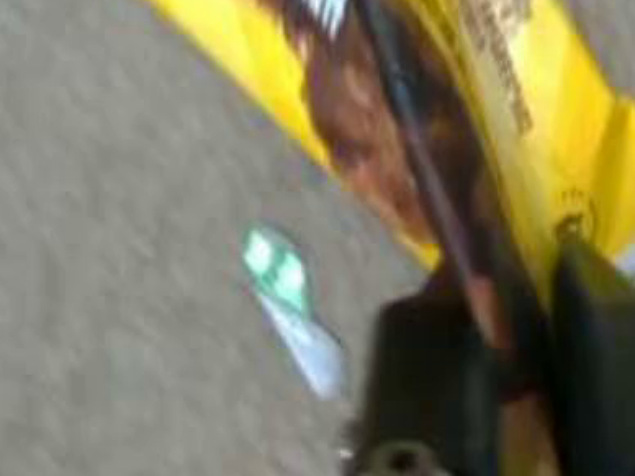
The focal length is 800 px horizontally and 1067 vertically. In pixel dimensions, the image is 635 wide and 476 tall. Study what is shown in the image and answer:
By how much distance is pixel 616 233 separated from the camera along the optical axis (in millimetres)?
120

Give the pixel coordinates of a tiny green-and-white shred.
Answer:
(287, 291)

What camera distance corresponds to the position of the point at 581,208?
0.121 m

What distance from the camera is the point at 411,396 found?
0.096 metres

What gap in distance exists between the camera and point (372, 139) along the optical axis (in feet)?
0.396

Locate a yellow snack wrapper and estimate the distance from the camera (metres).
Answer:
(444, 48), 0.113 metres

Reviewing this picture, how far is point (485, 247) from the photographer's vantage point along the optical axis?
0.107m

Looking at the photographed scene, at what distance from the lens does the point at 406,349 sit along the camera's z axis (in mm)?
104

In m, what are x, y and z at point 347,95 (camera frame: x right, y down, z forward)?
(0.005, -0.016, 0.121)

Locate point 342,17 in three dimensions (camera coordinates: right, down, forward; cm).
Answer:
(0.4, -2.4, 11.9)

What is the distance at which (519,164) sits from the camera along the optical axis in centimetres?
12.0

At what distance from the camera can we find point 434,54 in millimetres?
111
